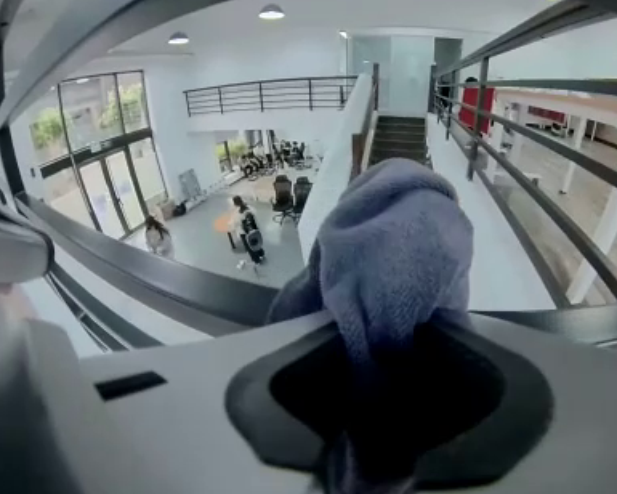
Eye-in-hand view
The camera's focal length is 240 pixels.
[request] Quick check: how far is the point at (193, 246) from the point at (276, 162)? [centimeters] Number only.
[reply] 653.3
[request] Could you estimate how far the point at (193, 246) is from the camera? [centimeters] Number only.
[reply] 650.8
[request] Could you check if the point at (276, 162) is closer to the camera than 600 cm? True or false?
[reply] false
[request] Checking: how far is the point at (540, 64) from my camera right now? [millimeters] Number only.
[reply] 2634
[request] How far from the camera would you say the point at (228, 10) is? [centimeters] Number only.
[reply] 457.9
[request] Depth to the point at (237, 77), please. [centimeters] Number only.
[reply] 630.5
